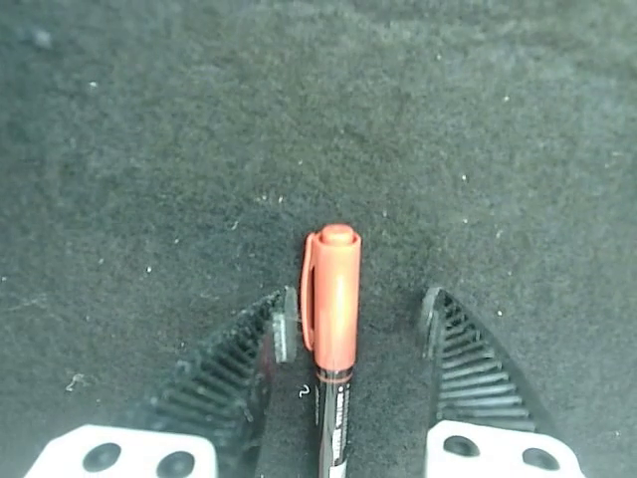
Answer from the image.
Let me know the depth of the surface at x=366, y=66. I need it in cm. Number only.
10.7
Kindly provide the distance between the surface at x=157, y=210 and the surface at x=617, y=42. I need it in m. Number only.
0.120
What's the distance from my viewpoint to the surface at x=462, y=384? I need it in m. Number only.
0.092
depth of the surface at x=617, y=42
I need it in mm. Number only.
103
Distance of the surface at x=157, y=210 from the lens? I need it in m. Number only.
0.121
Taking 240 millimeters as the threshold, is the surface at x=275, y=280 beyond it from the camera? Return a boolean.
false
